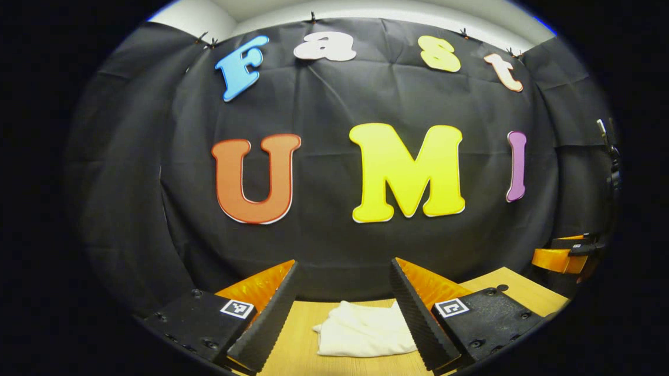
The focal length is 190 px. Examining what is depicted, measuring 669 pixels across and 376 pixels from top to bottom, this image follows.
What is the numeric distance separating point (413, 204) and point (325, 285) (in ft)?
1.087

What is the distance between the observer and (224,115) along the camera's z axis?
0.421 m

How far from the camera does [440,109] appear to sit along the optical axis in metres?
0.372

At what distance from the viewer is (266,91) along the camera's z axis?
0.410 m

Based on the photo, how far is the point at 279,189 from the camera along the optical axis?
1.384ft

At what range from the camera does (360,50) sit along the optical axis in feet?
1.231

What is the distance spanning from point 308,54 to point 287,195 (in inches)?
17.10

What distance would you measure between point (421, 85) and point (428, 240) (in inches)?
17.59

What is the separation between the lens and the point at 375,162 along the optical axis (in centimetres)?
39.7

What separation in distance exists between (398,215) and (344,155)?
0.197m

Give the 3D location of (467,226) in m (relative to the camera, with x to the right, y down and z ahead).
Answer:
(0.353, 0.121, 0.401)

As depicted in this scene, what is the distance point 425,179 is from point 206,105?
65.8cm

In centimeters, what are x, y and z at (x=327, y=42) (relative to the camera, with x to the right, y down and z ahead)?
(-3.2, -46.6, 37.8)

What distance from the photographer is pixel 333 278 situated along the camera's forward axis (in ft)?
1.432

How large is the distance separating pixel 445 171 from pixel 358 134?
22.6cm

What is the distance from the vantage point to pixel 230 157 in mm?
426

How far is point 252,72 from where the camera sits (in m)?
0.405

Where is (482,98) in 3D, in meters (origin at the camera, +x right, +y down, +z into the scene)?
(0.423, -0.297, 0.357)
